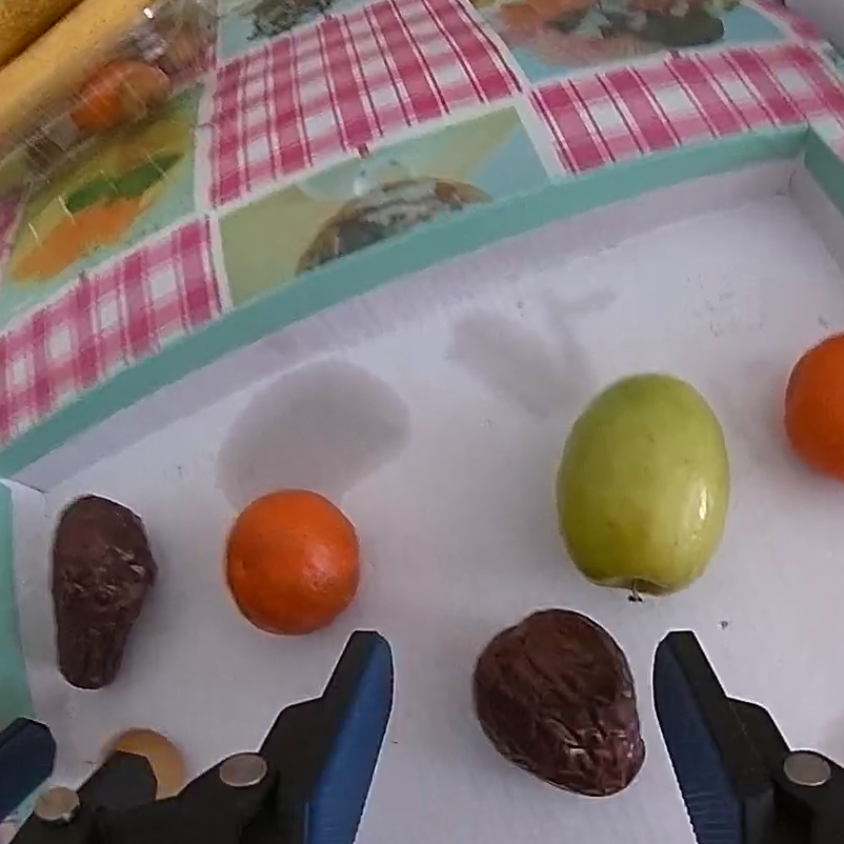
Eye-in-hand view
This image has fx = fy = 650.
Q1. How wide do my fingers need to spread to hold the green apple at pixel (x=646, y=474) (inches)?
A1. 1.5in

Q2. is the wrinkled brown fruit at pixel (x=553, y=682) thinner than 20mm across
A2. No

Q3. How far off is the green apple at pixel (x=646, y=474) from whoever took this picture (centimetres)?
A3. 13.0cm

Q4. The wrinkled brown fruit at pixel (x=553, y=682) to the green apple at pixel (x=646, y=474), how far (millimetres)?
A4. 47mm

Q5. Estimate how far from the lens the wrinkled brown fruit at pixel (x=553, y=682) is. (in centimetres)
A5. 12.7cm

